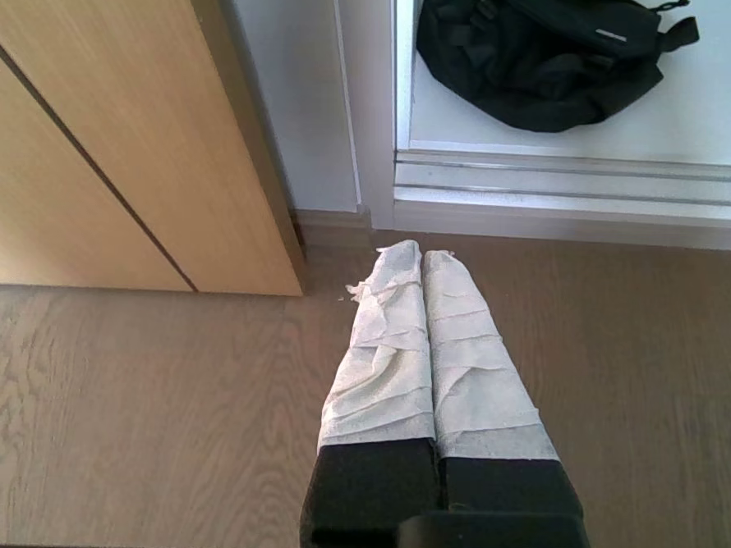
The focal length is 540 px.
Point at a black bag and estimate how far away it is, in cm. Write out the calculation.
Position in the image: (545, 48)
Endpoints: (422, 57), (659, 57)
Size in pixels = 659 - 422 = 237 px
True size ~ 34.9 cm
Depth = focal length * true size / size in pixels = 540 * 34.9 / 237 = 79.5 cm
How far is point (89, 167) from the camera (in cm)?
49.8
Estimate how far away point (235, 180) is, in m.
0.51
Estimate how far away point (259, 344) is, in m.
0.76
